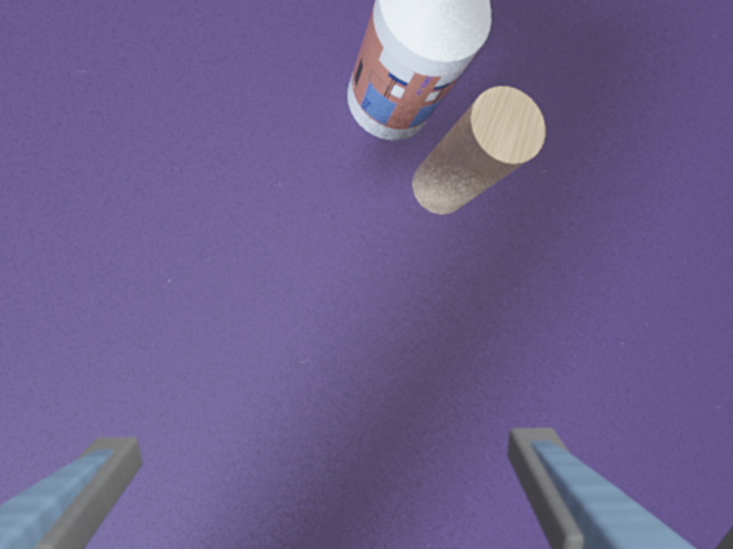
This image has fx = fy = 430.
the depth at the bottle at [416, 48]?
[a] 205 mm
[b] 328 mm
a
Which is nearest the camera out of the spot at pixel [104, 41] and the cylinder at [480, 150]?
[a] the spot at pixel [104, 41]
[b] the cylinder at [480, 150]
b
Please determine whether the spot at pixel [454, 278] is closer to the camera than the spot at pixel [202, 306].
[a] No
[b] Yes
a
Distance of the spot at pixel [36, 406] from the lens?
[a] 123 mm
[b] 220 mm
b
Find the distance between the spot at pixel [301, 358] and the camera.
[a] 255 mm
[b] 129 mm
a
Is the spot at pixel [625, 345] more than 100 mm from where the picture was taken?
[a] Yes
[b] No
a
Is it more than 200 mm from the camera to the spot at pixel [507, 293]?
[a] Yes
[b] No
a
